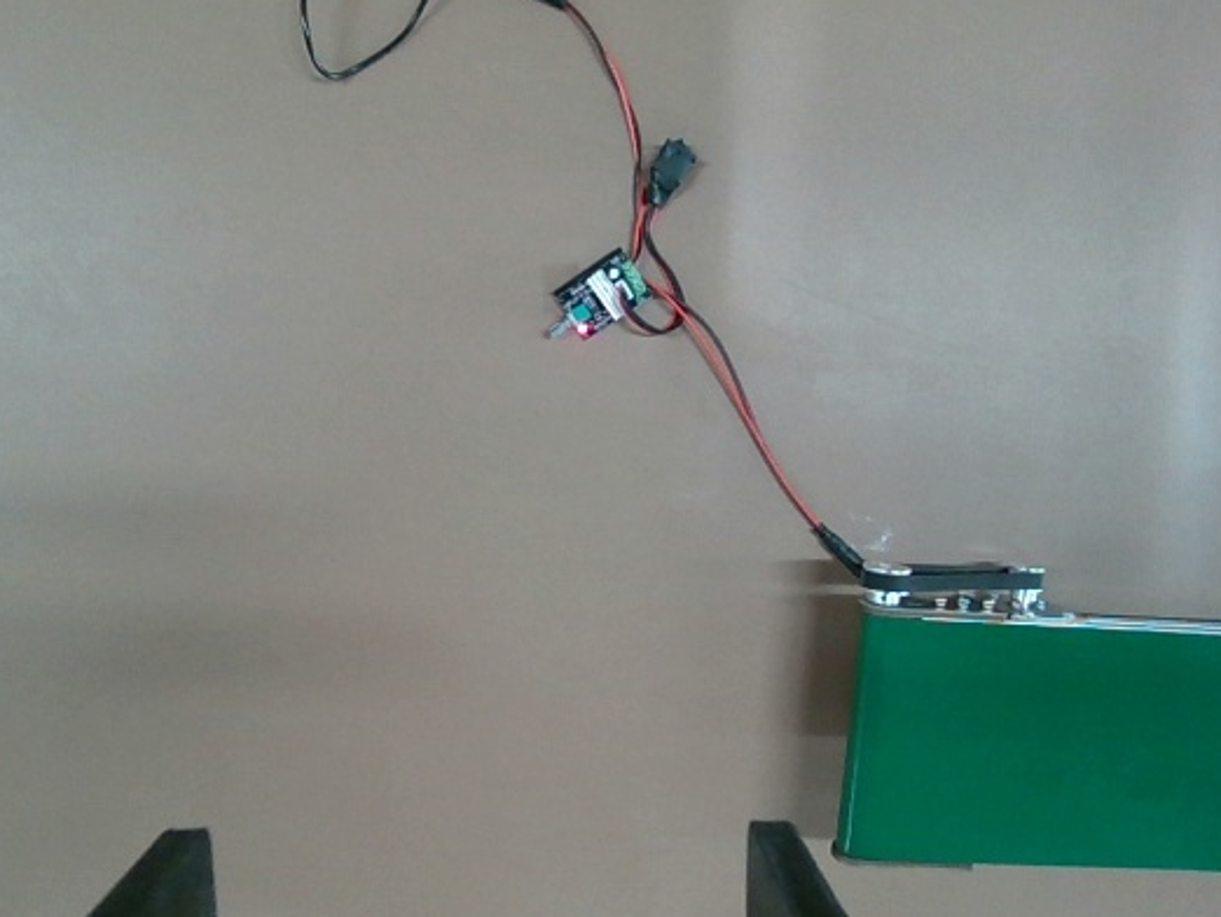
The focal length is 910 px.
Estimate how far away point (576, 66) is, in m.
0.538
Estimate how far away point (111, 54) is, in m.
0.527
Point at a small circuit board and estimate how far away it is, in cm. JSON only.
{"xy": [611, 288], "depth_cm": 54.4}
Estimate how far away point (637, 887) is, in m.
0.608
